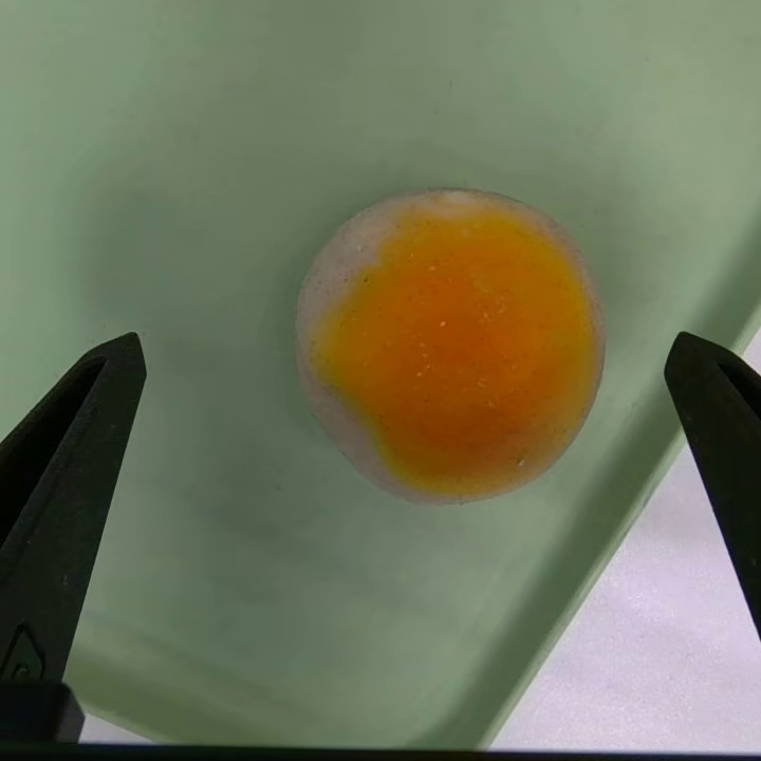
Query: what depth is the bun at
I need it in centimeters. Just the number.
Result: 12.2
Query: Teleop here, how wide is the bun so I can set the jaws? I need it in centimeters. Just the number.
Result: 5.8
